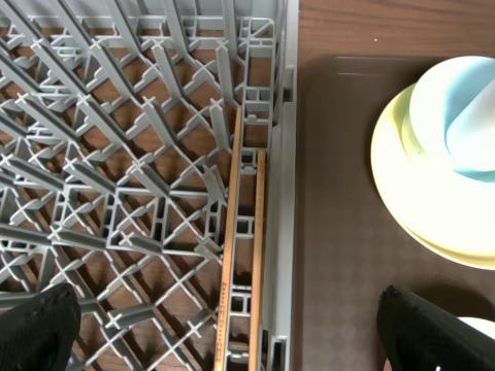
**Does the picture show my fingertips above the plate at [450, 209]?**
no

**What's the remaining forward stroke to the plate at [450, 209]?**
~0.194 m

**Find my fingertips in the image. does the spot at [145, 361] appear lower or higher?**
lower

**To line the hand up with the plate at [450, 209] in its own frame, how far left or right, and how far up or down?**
0.208 m to the right; 0.082 m down

